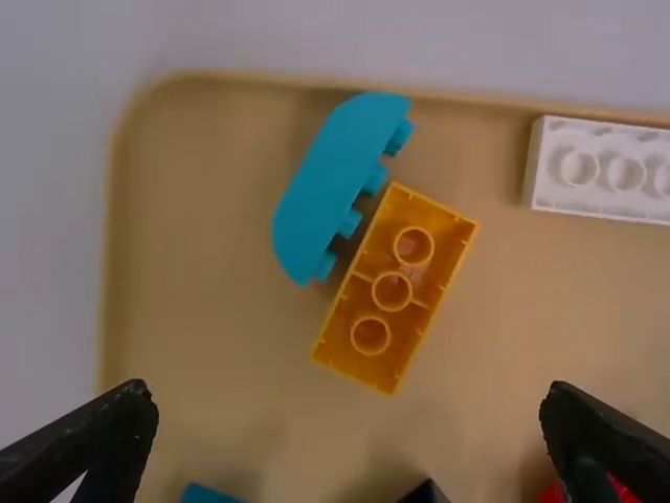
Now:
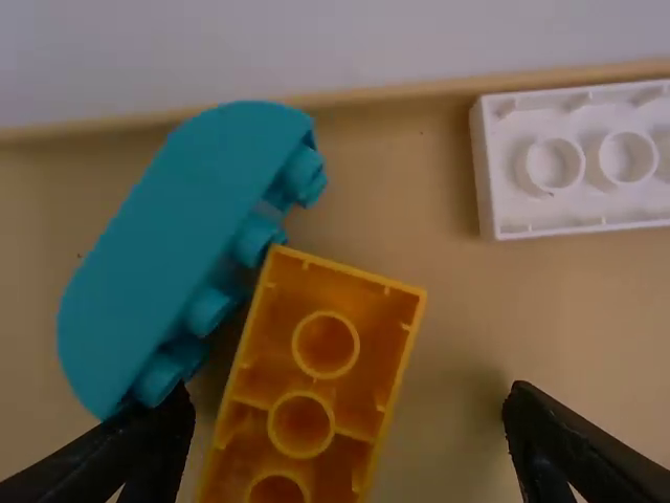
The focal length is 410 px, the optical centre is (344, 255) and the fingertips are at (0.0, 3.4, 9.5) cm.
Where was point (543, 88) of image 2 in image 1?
[585, 118]
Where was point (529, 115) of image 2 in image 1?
[571, 133]
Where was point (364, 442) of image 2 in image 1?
[427, 309]
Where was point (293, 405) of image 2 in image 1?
[388, 280]
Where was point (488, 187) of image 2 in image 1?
[534, 173]
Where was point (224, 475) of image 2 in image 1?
[342, 316]
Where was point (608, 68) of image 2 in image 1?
[630, 113]
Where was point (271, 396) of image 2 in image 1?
[376, 274]
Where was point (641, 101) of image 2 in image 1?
[644, 139]
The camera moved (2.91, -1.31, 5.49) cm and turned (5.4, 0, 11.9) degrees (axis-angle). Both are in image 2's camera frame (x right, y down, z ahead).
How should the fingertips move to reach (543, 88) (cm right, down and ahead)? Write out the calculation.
Same point in image 1: (585, 118)
Lens distortion: small
Without the rotation = (585, 118) rotated by (-5.4, 0, -11.9) degrees = (549, 115)
Parallax in y = 115 - 88 = 27 px
Pixels from centre = 115 - 255 = -140 px
Depth = (focal length × move down - pixels from centre × move ahead) / parallax = (410 × (-1.31) - (-140) × 5.49) / 27 = (-537.1 - (-768.6)) / 27 = 231.5 / 27 = 8.6 cm
Right of the camera = (x - centre x) × depth / focal length = (543 - 344) × 8.6 / 410 = 4.2 cm
Down from the camera = (y - centre y) × depth / focal length = (88 - 255) × 8.6 / 410 = -3.5 cm
From the fingertips = (right, down, depth) - fingertips = (4.2, -3.5, 8.6) - (0.0, 3.4, 9.5) = (4.2, -6.9, -0.9) cm
Between the fingers? no
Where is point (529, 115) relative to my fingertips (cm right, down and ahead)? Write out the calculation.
Same point in image 1: (571, 133)
Lens distortion: small
Without the rotation = (571, 133) rotated by (-5.4, 0, -11.9) degrees = (539, 131)
Parallax in y = 131 - 115 = 16 px
Pixels from centre = 131 - 255 = -124 px
Depth = (focal length × move down - pixels from centre × move ahead) / parallax = (410 × (-1.31) - (-124) × 5.49) / 16 = (-537.1 - (-680.76)) / 16 = 143.66 / 16 = 9.0 cm
Right of the camera = (x - centre x) × depth / focal length = (529 - 344) × 9.0 / 410 = 4.1 cm
Down from the camera = (y - centre y) × depth / focal length = (115 - 255) × 9.0 / 410 = -3.1 cm
From the fingertips = (right, down, depth) - fingertips = (4.1, -3.1, 9.0) - (0.0, 3.4, 9.5) = (4.1, -6.5, -0.5) cm
Between the fingers? no
